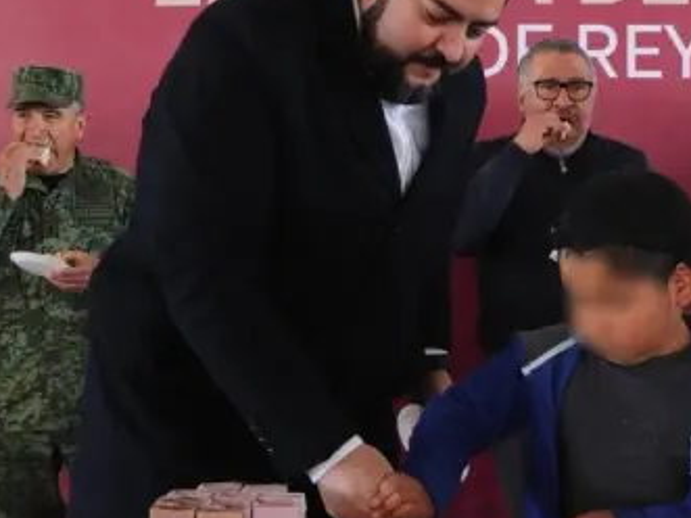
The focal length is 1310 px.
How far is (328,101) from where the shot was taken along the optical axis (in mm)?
1704

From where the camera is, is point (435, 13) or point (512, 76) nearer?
point (435, 13)

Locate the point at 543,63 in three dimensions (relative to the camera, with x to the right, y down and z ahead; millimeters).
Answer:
(471, -464, 3109)

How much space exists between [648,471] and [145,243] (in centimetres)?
76

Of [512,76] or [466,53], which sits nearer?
[466,53]

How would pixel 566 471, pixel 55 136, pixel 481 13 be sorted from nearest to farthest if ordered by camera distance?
pixel 481 13, pixel 566 471, pixel 55 136

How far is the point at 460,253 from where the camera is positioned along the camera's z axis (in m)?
3.16

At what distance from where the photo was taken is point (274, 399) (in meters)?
1.61

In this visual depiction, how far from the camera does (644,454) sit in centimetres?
181

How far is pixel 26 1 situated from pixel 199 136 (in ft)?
6.91

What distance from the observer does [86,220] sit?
3.18 metres

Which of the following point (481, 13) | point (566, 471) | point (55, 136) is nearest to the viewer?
point (481, 13)

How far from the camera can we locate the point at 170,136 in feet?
5.49

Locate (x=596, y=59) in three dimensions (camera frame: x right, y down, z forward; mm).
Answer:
(661, -526, 3447)

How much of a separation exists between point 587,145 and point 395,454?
4.30 ft

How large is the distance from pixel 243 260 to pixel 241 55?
26cm

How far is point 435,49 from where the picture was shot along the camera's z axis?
64.0 inches

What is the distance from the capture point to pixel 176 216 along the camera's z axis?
1658mm

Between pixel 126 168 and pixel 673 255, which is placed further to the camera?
pixel 126 168

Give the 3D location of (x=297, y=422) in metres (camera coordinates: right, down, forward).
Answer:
(-0.06, 0.20, 1.60)

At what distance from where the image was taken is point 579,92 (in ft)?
10.1

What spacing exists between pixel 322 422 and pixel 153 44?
7.08 ft

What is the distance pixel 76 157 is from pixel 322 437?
1.84m
